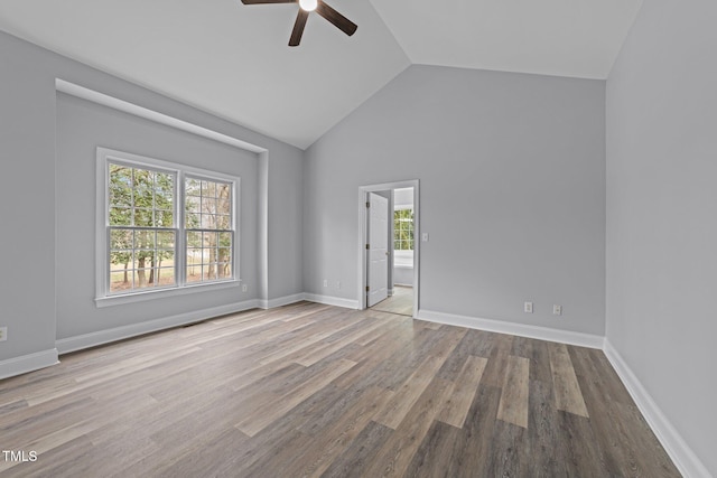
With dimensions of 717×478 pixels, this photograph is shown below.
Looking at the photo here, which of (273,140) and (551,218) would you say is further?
(273,140)

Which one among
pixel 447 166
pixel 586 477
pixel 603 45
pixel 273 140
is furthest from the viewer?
pixel 273 140

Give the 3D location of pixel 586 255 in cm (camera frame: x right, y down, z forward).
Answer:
(259, 19, 334)

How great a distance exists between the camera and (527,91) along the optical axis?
11.9 ft

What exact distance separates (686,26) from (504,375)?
265cm

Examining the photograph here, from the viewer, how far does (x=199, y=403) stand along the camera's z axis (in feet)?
7.04

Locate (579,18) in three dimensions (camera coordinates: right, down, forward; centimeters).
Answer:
(190, -190, 253)

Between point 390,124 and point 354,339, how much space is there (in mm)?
3263

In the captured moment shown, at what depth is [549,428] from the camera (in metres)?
1.90

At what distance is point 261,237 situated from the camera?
5.04 meters

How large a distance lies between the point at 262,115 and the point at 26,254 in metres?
3.06

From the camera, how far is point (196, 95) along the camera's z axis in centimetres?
366

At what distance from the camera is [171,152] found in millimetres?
3908

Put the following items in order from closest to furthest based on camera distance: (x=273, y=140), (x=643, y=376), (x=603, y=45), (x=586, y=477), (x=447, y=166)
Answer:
(x=586, y=477) < (x=643, y=376) < (x=603, y=45) < (x=447, y=166) < (x=273, y=140)

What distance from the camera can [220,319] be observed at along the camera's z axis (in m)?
4.30

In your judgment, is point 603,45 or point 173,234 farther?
point 173,234

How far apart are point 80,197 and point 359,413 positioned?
11.8 ft

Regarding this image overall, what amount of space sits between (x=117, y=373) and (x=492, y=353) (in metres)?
3.61

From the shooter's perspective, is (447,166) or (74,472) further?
(447,166)

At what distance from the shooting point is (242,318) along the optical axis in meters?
4.37

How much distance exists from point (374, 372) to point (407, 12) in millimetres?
3767

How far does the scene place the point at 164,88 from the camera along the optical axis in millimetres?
3434

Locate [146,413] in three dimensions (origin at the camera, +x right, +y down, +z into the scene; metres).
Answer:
(-1.46, 1.20, 2.02)
